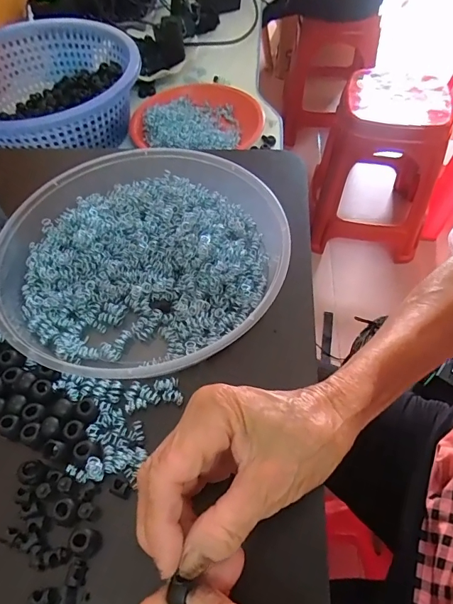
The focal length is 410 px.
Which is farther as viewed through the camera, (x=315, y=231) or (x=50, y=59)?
(x=315, y=231)

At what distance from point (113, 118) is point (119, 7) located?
1.395 ft

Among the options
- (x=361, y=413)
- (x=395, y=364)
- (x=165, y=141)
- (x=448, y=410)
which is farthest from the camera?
(x=165, y=141)

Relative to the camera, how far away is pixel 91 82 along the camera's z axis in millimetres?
612

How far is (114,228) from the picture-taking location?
1.201 ft

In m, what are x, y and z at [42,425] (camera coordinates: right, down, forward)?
(-0.122, 0.082, 0.274)

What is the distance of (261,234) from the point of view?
0.367m

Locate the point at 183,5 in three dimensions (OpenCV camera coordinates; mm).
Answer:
(-86, -593, 828)

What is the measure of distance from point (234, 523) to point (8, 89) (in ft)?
2.449

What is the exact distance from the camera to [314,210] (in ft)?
4.258

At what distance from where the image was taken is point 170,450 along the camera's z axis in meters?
0.200

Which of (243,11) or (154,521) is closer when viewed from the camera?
(154,521)

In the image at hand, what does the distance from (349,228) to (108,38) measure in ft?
2.722

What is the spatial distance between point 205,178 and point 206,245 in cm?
9.4

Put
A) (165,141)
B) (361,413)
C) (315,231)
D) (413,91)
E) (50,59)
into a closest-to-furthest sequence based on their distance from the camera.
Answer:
(361,413), (165,141), (50,59), (413,91), (315,231)

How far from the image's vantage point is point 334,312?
1.223m

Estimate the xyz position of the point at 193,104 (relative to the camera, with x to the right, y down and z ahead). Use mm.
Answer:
(-54, -321, 674)

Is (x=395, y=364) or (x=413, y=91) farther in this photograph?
(x=413, y=91)

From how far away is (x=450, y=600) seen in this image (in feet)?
1.023

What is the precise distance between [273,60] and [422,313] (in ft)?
7.288

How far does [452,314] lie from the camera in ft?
0.927

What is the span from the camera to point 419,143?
3.364ft

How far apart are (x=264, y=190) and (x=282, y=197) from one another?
0.034 meters
